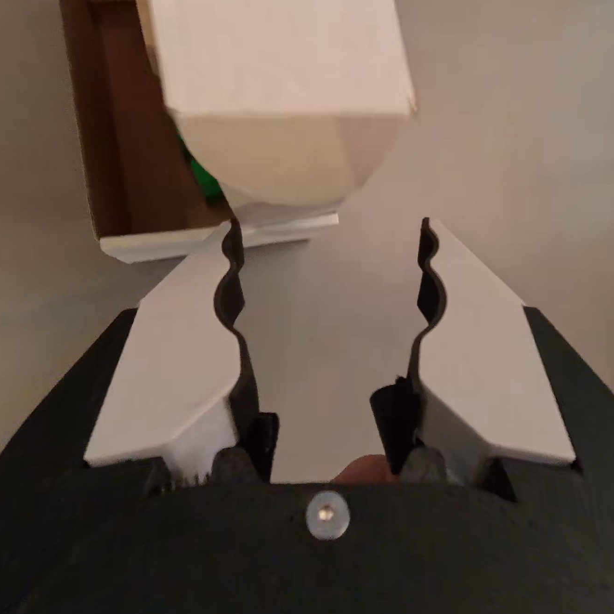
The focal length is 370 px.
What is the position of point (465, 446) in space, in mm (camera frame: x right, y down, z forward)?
(28, 24, 68)

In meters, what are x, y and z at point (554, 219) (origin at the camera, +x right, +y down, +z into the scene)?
(0.194, -0.069, 0.271)

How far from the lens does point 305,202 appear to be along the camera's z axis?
112 mm

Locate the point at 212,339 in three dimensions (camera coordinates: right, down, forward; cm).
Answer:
(-2.0, 0.6, 8.4)

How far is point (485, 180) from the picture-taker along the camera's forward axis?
0.258m

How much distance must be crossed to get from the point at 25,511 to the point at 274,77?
0.084 m

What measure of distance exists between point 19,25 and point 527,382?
0.935 feet

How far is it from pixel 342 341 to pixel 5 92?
228 millimetres

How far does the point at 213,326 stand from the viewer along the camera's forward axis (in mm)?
86

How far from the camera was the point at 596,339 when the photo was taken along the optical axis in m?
0.280

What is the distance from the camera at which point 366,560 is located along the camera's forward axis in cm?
5.0

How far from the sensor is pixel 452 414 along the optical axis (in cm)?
6.8

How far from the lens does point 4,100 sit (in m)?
0.194

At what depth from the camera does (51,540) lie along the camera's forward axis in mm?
57

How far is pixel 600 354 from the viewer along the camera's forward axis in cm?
28.0

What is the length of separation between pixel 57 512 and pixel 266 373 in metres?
0.167
